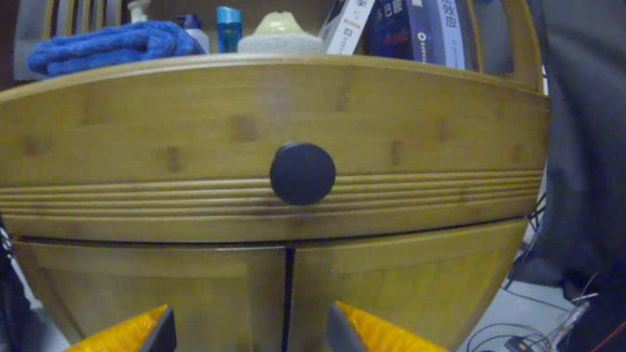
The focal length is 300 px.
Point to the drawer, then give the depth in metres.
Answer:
(134, 165), 0.189 metres

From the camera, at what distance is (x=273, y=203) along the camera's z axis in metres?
0.22

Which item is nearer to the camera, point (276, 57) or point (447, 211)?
point (276, 57)

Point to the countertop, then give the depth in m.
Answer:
[255, 64], 0.189 m

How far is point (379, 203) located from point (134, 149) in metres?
0.19

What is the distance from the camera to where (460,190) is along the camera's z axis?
254mm

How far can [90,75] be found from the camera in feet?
0.54

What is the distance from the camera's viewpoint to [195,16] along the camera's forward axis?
419 millimetres

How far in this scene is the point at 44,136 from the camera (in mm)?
163

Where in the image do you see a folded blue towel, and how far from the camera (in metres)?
(112, 47), 0.212 metres

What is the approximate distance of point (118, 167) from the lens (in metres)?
0.19

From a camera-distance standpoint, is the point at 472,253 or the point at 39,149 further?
the point at 472,253

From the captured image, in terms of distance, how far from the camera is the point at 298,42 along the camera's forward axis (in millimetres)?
230

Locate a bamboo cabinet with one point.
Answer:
(265,155)

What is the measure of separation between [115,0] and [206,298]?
0.60 metres

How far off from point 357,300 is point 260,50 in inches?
10.34

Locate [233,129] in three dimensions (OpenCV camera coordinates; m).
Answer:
(-0.052, -0.036, 0.198)

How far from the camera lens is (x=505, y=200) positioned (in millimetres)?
275

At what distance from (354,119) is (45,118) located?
23.2 cm

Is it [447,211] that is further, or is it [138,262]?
[447,211]

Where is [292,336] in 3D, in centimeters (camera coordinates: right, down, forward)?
(-1.3, 17.5, 25.4)
